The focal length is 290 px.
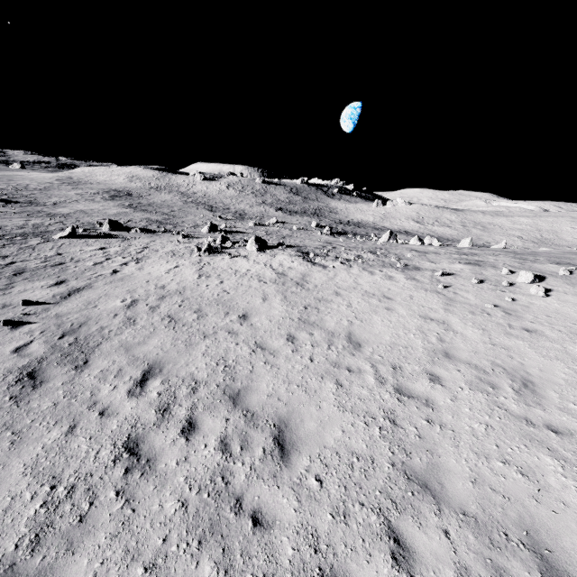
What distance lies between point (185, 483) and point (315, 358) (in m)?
4.35

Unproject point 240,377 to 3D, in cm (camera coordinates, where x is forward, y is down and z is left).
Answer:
(741, 228, 124)

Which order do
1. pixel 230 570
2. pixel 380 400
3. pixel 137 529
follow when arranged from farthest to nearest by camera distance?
pixel 380 400, pixel 137 529, pixel 230 570

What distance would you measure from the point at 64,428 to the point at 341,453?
5.54m

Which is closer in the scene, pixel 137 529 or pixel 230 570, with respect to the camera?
pixel 230 570

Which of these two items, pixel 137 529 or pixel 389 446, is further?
pixel 389 446

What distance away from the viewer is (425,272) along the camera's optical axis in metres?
14.9

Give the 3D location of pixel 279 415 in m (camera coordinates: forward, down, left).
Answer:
(6.23, 2.74, 0.20)

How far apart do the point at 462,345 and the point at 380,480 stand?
5.27m

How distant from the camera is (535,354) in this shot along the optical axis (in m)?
7.84

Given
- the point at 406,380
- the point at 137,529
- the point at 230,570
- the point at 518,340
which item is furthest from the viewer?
the point at 518,340

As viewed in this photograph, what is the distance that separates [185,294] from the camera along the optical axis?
12.9m

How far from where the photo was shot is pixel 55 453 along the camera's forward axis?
209 inches

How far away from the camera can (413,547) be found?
13.1ft

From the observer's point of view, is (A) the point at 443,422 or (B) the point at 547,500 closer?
(B) the point at 547,500

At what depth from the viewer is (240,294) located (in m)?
12.9

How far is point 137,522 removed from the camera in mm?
4273

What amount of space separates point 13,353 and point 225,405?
6646 mm

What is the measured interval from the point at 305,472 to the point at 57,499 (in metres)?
3.97

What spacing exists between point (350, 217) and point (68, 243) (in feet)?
217

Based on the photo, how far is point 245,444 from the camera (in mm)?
5547

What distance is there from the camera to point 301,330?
9.66 m

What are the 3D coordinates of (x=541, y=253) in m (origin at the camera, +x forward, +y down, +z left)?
(17.50, -2.11, -15.34)
